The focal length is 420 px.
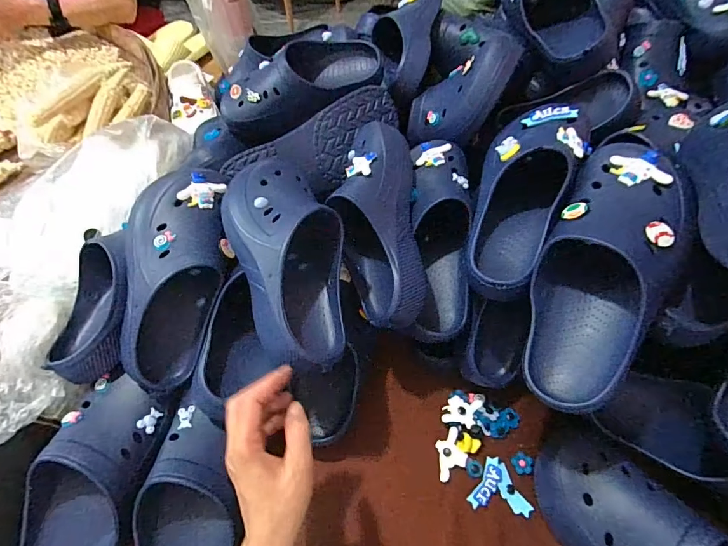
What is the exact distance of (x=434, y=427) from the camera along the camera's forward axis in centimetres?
54.7

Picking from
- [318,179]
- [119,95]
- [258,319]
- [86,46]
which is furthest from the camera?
[86,46]

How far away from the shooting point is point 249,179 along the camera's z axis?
50.2 centimetres

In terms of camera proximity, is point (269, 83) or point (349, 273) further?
point (269, 83)

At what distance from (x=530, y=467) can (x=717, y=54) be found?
71.0cm

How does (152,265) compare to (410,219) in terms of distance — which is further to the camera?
(410,219)

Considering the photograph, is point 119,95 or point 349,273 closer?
point 349,273

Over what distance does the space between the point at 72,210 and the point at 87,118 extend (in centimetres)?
34.3

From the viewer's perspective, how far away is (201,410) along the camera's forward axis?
0.48 meters

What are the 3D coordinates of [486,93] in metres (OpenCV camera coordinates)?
(0.165, -0.241, 0.559)

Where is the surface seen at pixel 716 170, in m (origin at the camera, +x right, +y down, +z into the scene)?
(0.323, -0.094, 0.381)

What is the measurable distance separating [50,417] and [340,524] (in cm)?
37.8

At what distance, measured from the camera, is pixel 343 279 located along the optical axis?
1.807 feet

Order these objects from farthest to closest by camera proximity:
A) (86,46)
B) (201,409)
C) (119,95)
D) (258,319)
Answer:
(86,46) > (119,95) > (201,409) > (258,319)

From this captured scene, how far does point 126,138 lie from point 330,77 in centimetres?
31.7

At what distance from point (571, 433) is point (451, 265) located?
0.811 ft

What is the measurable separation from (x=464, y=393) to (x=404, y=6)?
0.64m

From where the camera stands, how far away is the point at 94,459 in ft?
1.45

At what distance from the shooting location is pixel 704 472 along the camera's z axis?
455mm

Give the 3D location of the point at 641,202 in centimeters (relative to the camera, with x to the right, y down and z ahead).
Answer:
(27.6, -7.0, 41.4)

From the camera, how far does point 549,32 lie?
622 millimetres

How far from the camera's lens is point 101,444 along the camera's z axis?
0.45 metres

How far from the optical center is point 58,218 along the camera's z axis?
0.55 meters
